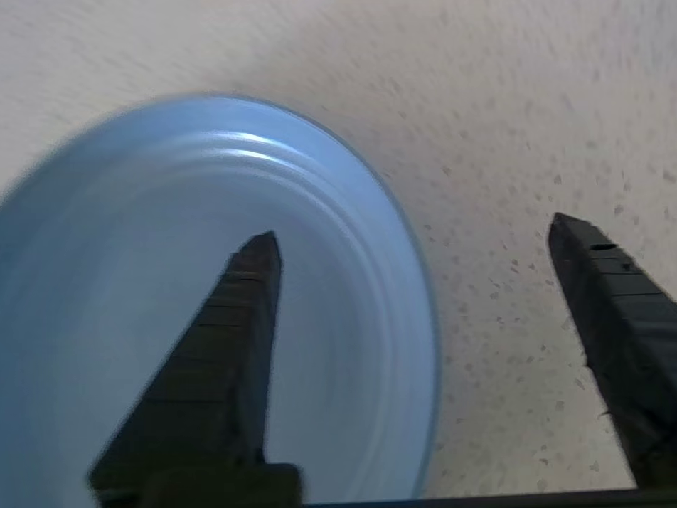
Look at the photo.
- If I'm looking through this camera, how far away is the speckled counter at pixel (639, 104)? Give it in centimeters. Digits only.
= 15.2
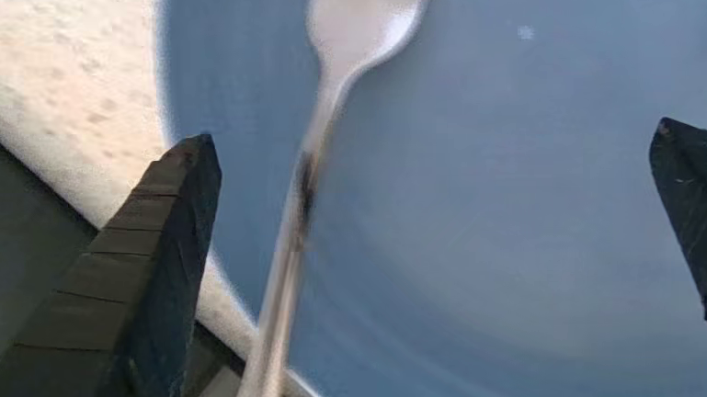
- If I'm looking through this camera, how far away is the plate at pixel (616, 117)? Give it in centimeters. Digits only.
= 13.4
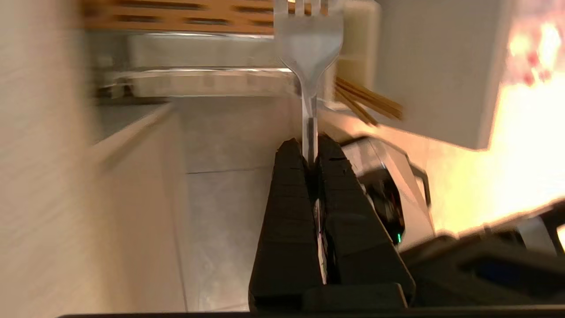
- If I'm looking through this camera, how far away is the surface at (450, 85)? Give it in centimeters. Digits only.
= 33.9
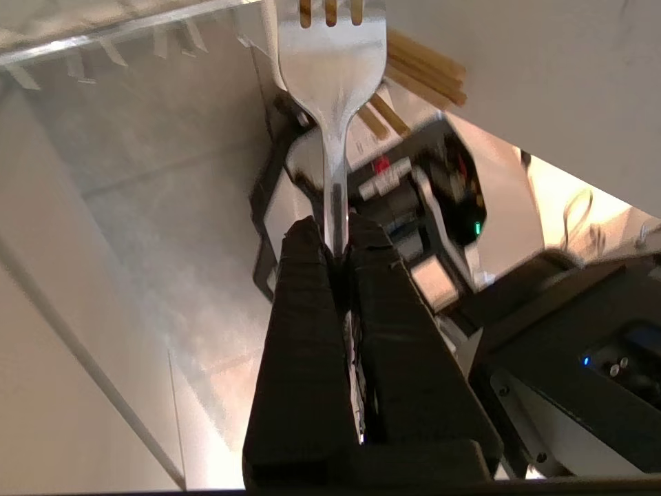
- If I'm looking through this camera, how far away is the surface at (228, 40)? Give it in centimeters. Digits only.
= 82.4
